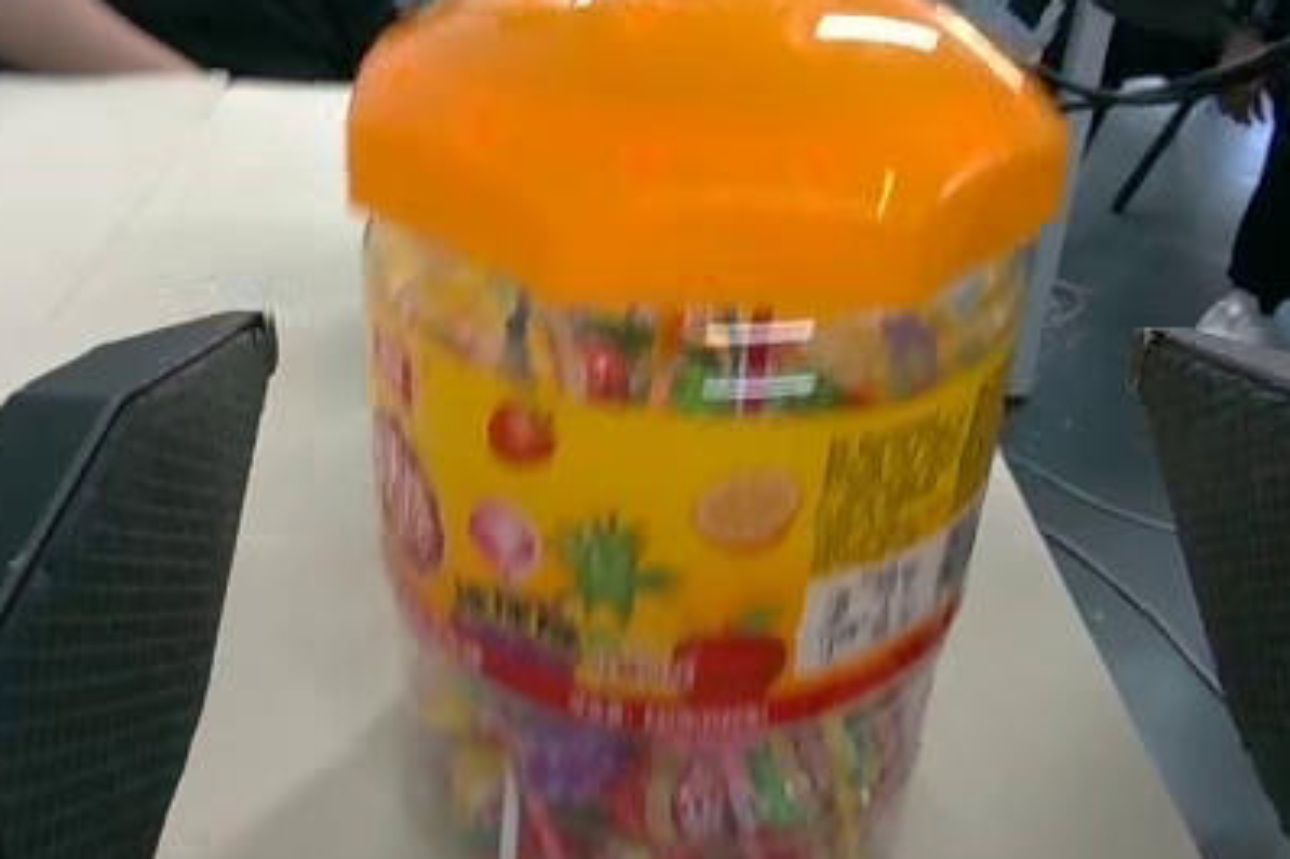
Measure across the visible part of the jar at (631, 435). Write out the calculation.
Physical size ≈ 12.1 cm
Edges: (374, 435), (993, 435)
Apparent size = 993 - 374 = 619 px
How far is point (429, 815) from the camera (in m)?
0.32
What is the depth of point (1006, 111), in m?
0.21
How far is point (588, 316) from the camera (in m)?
0.20
